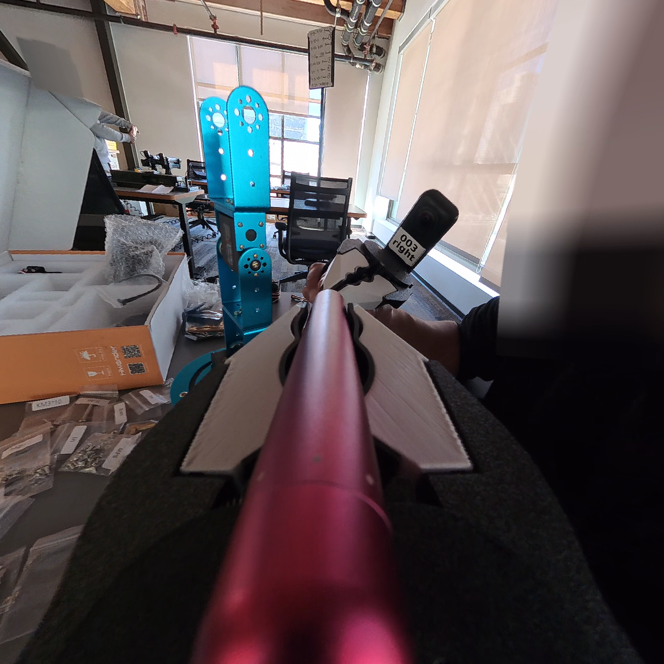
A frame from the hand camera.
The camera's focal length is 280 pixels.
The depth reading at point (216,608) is 4cm.
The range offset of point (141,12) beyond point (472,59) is 171cm.
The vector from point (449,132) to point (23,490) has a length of 374cm.
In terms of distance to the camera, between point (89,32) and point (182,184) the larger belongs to point (89,32).
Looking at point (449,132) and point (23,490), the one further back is point (449,132).
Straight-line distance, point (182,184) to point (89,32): 454cm.
